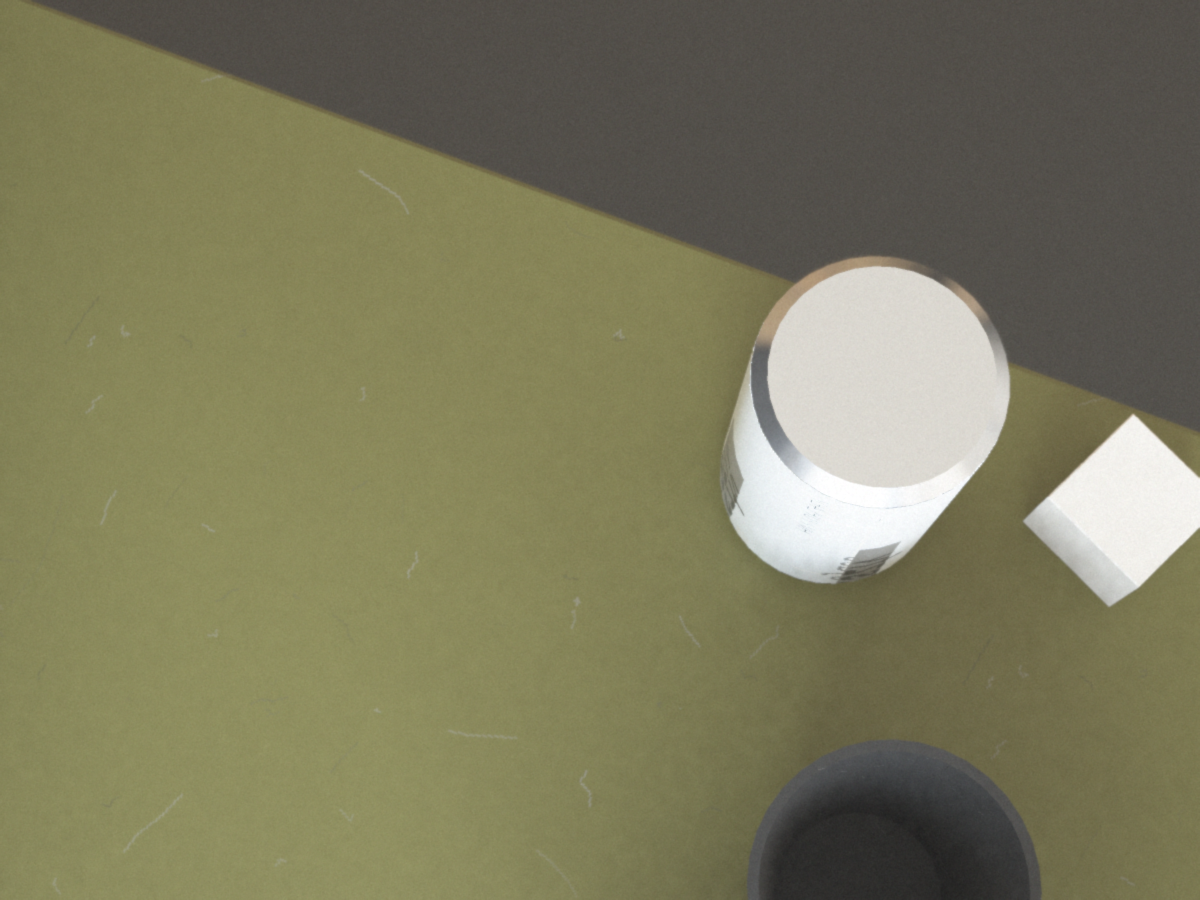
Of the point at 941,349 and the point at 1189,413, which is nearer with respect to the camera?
the point at 941,349

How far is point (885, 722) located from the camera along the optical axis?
66.6cm

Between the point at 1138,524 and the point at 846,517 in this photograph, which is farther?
the point at 1138,524

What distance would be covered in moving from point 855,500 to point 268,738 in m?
0.20

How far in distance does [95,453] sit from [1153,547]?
0.32 meters

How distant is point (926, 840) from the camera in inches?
25.53

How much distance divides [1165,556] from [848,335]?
139 millimetres

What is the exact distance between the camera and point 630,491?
68.1cm

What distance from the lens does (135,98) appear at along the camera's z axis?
2.318 ft

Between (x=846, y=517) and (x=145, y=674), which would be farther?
(x=145, y=674)

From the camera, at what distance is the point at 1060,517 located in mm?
649

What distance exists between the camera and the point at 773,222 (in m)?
1.46

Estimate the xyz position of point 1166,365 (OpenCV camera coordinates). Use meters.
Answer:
(0.364, -0.054, 1.437)

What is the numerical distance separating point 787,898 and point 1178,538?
15.4 cm

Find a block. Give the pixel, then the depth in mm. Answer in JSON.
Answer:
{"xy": [1120, 511], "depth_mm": 644}

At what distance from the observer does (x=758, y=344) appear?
0.57 meters

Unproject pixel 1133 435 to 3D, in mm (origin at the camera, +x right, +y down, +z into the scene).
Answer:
(155, -4, 650)

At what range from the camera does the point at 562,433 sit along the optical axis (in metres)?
0.68
